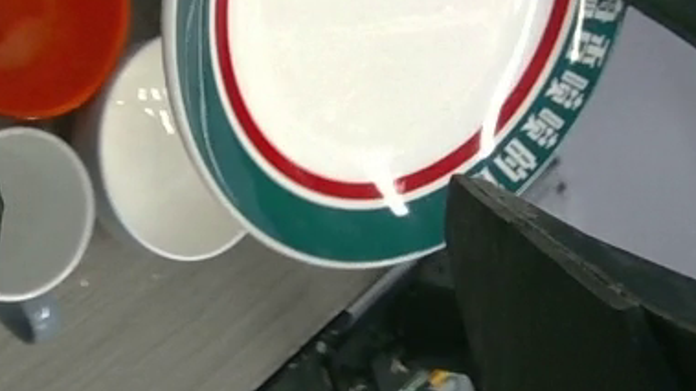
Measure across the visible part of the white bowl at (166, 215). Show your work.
Actual span ~ 10.0 cm
Edges: (110, 85), (186, 260)
Span in the image = sqrt((186 - 110)**2 + (260 - 85)**2) = 191 px
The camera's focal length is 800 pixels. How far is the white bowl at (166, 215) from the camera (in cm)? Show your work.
Depth = focal length * actual span / span in the image = 800 * 10.0 / 191 = 41.9 cm
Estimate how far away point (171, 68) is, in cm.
21.7
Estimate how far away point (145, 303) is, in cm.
46.2
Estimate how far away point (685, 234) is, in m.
0.783
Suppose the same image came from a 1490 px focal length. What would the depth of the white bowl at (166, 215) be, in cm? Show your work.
Depth = focal length * actual span / span in the image = 1490 * 10.0 / 191 = 78.0 cm
